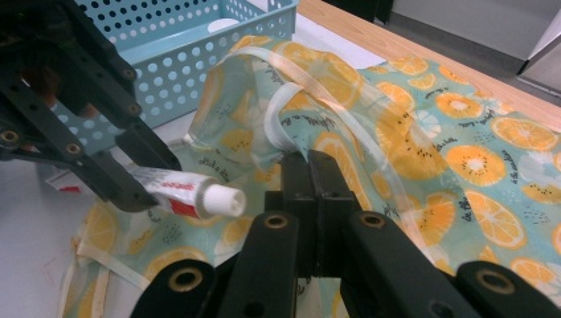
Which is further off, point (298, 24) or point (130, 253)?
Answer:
It would be point (298, 24).
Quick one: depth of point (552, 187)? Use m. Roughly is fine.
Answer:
I'd say 0.24 m.
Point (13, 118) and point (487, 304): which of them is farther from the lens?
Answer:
Point (13, 118), it's more distant.
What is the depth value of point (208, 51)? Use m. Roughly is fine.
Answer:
That's 0.29 m.
